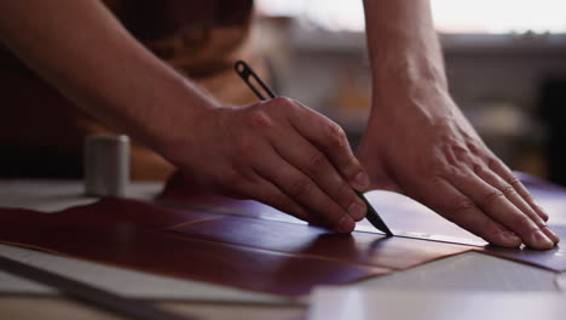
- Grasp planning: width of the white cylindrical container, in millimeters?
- approximately 51 millimetres
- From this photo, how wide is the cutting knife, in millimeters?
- approximately 10 millimetres
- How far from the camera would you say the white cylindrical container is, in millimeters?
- approximately 769 millimetres
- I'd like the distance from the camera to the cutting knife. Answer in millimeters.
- approximately 638 millimetres
